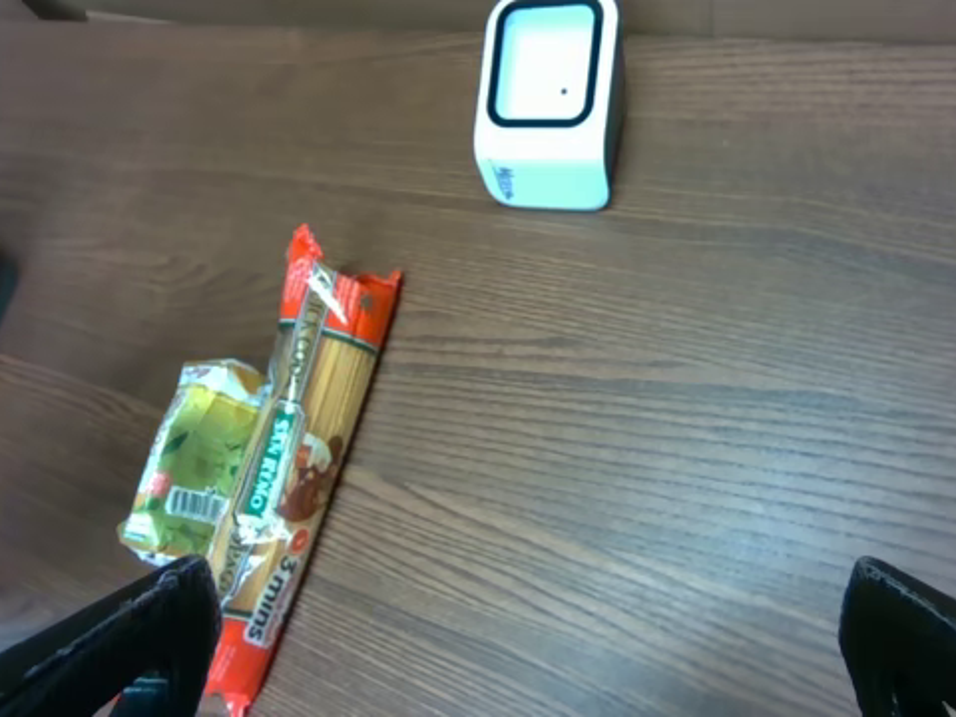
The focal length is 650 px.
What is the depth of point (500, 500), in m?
0.402
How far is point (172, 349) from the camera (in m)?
0.522
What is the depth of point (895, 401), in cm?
35.9
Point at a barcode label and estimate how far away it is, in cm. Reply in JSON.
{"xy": [188, 504], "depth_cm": 41.3}
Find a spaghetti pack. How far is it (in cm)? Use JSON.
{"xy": [255, 431], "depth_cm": 41.1}
